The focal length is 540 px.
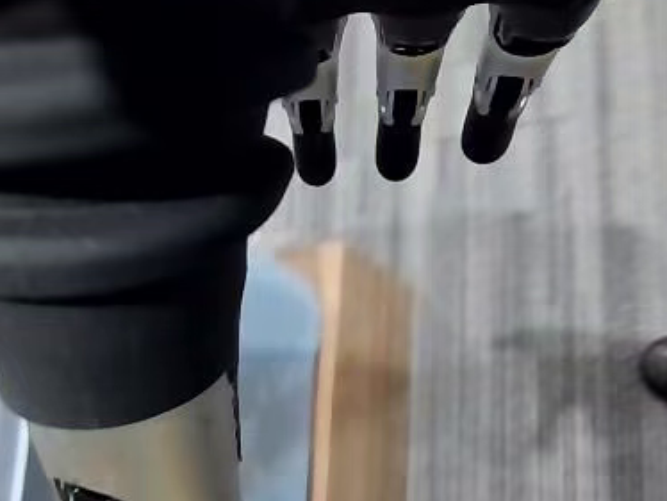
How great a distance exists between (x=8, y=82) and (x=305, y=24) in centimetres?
3.6

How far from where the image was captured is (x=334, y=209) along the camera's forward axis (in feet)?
2.383

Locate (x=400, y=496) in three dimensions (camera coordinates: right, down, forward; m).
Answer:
(0.076, 0.279, 0.596)

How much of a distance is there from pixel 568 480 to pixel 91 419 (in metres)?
0.579

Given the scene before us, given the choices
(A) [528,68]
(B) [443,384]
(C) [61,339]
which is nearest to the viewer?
(C) [61,339]

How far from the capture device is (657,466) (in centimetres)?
50.6

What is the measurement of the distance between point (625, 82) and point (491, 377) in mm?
345

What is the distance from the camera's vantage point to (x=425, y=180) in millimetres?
678

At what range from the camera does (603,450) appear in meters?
0.527

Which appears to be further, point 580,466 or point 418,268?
point 418,268

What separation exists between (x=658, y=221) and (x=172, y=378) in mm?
606

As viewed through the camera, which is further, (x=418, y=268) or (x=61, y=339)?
(x=418, y=268)

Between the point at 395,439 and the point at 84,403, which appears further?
the point at 395,439

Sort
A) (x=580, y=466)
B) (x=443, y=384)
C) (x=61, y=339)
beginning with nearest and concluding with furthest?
(x=61, y=339), (x=580, y=466), (x=443, y=384)

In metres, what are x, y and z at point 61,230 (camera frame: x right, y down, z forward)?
(-0.026, -0.002, 0.052)

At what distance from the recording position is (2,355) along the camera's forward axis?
0.193 ft

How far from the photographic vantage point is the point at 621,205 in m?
0.577

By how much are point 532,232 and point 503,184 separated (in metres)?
0.066

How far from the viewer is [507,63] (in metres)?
0.133

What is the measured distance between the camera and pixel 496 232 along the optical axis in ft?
2.049

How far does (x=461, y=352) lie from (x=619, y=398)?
0.160 m

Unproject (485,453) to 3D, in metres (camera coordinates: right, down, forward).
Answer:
(0.163, 0.218, 0.569)

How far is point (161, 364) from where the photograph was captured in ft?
0.200
